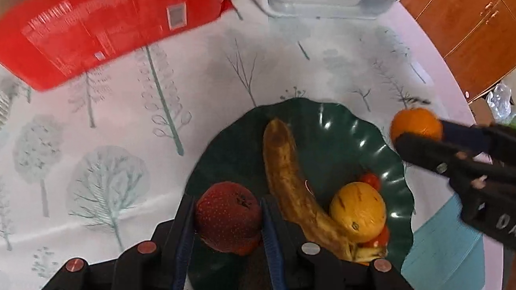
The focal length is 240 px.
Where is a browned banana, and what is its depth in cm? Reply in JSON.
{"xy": [285, 186], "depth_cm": 19.4}
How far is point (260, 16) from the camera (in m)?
0.304
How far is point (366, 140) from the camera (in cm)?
22.7
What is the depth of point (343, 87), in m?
0.272
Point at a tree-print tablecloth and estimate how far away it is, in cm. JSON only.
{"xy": [115, 174], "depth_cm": 22.6}
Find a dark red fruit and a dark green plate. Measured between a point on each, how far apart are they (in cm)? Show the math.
Dark red fruit: at (228, 221), depth ≈ 10.0 cm
Dark green plate: at (341, 134), depth ≈ 23.2 cm
Difference in the image plane ≈ 12.6 cm
Depth difference = 23.2 - 10.0 = 13.2 cm
Straight-line distance = sqrt(difference in the image plane^2 + depth difference^2) = sqrt(12.6^2 + 13.2^2) = 18.2 cm
